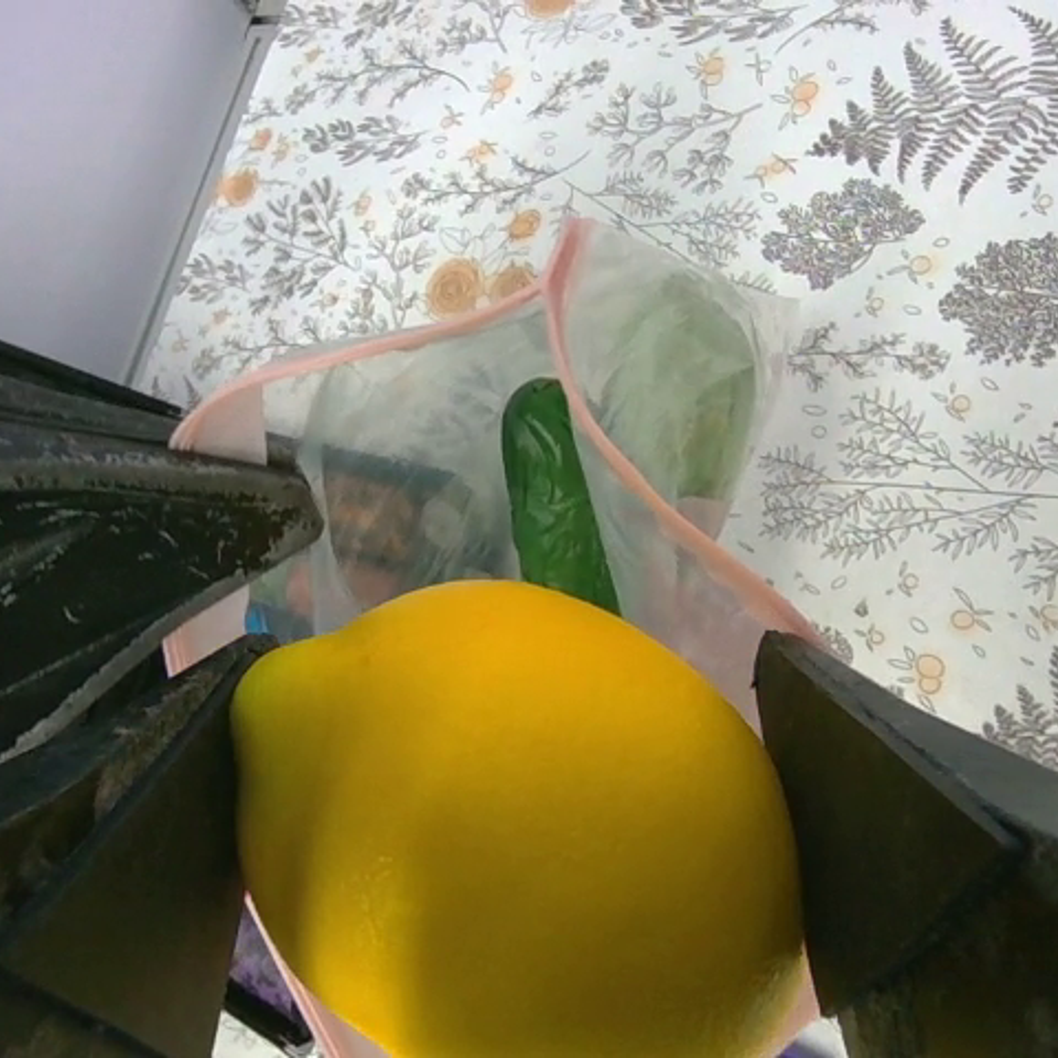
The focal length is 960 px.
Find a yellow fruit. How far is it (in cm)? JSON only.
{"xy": [519, 838], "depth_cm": 10.3}
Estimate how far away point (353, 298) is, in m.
0.607
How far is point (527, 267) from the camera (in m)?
0.550
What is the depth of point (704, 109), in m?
0.520
